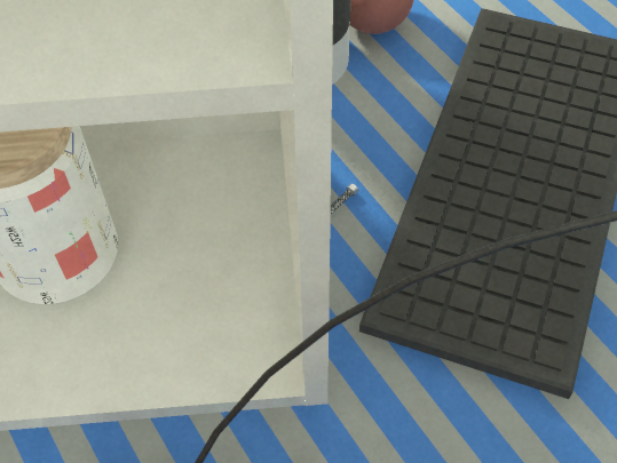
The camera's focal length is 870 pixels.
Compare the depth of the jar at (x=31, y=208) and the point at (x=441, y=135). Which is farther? The point at (x=441, y=135).
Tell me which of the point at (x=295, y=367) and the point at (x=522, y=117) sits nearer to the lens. The point at (x=295, y=367).
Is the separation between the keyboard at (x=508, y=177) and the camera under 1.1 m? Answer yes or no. Yes.
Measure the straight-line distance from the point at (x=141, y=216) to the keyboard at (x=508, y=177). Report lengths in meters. 0.248 m.
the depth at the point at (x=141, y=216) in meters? 0.578 m.
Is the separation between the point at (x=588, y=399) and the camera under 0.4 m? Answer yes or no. No.
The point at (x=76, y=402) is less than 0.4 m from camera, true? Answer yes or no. No.
